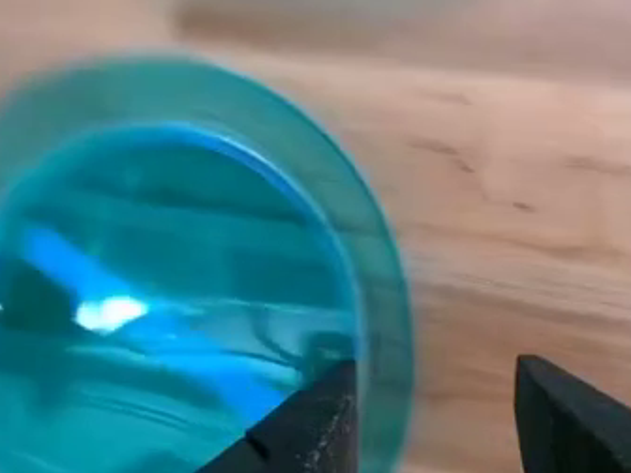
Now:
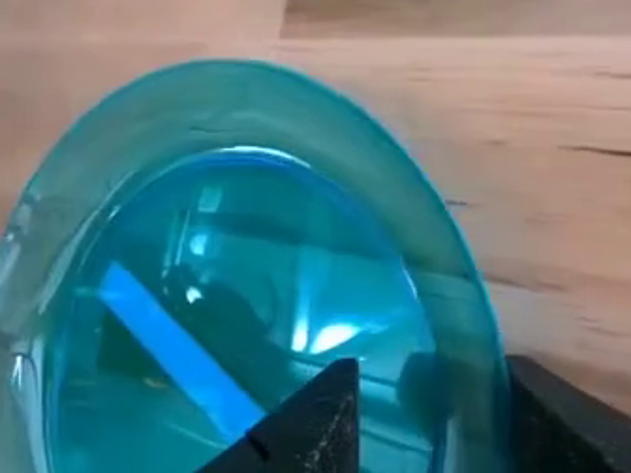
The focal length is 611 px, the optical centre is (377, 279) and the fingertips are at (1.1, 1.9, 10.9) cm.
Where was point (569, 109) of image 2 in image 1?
[401, 117]
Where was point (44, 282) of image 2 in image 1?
out of view
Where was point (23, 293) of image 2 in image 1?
out of view
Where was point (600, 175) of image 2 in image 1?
[422, 161]
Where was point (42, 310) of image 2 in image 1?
out of view
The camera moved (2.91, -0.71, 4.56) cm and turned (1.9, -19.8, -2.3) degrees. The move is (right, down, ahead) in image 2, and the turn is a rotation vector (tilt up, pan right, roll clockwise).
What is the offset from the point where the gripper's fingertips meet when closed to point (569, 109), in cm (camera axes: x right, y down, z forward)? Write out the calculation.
Match in image 1: (401, 117)
Lens distortion: small
Without the rotation = (401, 117) rotated by (-1.9, 19.8, 2.3) degrees = (630, 132)
Parallax in x = 630 - 569 = 61 px
Pixels from centre = 630 - 377 = 253 px
Depth = (focal length × move right - pixels from centre × move ahead) / parallax = (611 × 2.91 - 253 × 4.56) / 61 = (1778.01 - 1153.68) / 61 = 624.33 / 61 = 10.2 cm
Right of the camera = (x - centre x) × depth / focal length = (569 - 377) × 10.2 / 611 = 3.2 cm
Down from the camera = (y - centre y) × depth / focal length = (109 - 279) × 10.2 / 611 = -2.8 cm
Offset = (right, down, depth) - fingertips = (3.2, -2.8, 10.2) - (1.1, 1.9, 10.9) = (2.1, -4.7, -0.7) cm
Between the fingers? no
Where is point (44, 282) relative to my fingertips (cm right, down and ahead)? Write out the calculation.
Match in image 1: out of view, so can't triangulate
Depth by eye ≈ 16.0 cm
Right of the camera = (x - centre x) × depth / focal length = (44 - 377) × 16.0 / 611 = -8.7 cm
Down from the camera = (y - centre y) × depth / focal length = (282 - 279) × 16.0 / 611 = 0.1 cm
Offset = (right, down, depth) - fingertips = (-8.7, 0.1, 16.0) - (1.1, 1.9, 10.9) = (-9.8, -1.8, 5.1) cm
Between the fingers? no
